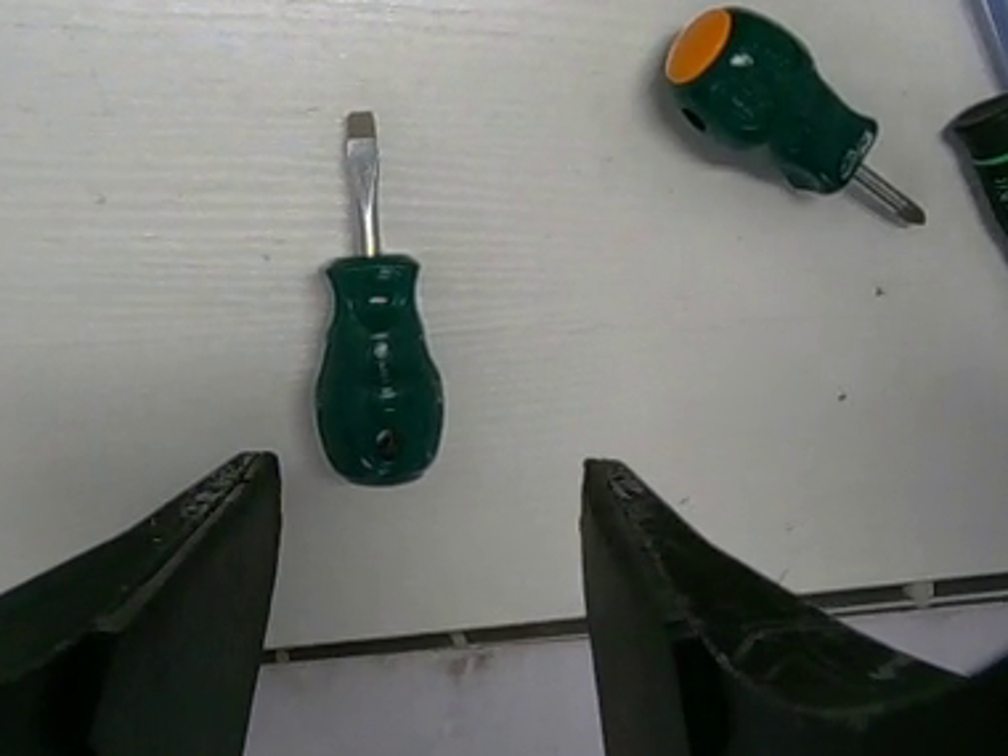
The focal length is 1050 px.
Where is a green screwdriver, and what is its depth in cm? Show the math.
Pixel: (380, 380)
Endpoints: (379, 147), (379, 484)
Apparent size = 484 - 147 = 337 px
Physical size ≈ 9.0 cm
Depth = focal length × physical size / apparent size = 1050 × 9.0 / 337 = 28.0 cm
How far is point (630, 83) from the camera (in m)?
0.290
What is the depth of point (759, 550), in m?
0.336
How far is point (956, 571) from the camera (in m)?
0.354
